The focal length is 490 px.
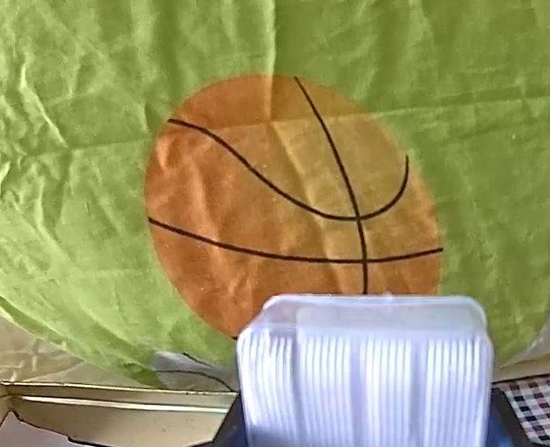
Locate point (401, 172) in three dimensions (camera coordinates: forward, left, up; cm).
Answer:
(24.1, -6.4, 2.7)

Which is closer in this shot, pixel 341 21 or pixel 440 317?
pixel 440 317

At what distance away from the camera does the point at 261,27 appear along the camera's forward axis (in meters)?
0.226

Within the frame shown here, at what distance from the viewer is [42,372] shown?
30.3 cm

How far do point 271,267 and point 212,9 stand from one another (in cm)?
13.4

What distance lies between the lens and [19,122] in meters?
0.231

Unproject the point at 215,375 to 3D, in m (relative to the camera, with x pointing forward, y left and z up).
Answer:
(0.276, 0.037, -0.088)

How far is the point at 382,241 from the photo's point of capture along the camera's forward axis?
0.810ft

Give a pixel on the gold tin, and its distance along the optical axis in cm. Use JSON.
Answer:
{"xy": [12, 408], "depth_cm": 27.7}

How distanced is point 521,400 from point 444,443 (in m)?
0.235

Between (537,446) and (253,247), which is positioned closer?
(537,446)

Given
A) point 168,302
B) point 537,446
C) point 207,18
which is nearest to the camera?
point 537,446

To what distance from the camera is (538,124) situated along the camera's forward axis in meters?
0.237

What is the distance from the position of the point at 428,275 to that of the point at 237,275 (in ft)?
0.333

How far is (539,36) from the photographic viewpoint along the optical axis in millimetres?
228

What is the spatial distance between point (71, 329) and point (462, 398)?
0.808 feet

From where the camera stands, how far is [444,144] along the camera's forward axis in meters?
0.239

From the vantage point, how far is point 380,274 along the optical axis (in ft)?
0.817
